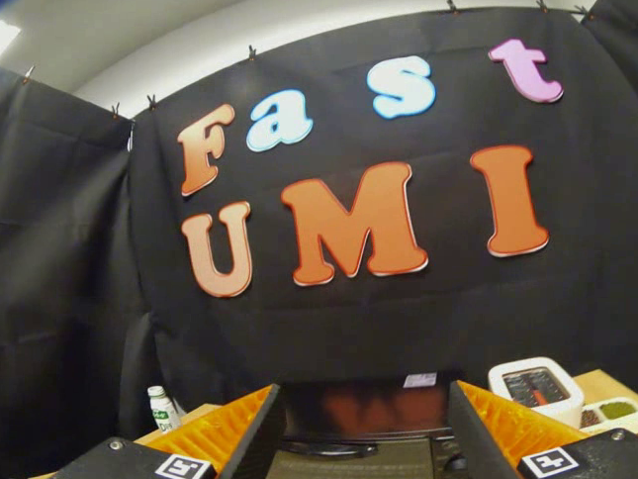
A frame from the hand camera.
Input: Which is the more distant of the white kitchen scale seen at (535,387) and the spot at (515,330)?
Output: The spot at (515,330)
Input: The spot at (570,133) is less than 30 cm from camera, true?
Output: No
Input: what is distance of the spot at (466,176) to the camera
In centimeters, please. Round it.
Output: 69 cm
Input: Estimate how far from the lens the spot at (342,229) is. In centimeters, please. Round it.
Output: 78 cm
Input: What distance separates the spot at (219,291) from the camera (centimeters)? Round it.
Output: 90 cm
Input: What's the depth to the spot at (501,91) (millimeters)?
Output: 675 mm
